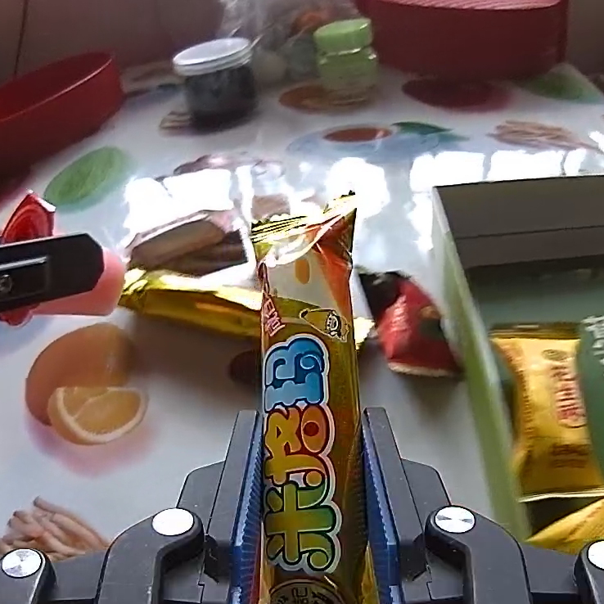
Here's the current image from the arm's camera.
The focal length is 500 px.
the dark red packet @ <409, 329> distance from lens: 7.8 inches
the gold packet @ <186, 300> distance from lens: 9.0 inches
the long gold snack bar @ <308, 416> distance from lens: 4.2 inches
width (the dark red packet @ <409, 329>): 1.1 inches
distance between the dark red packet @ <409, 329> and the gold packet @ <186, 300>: 4.0 inches
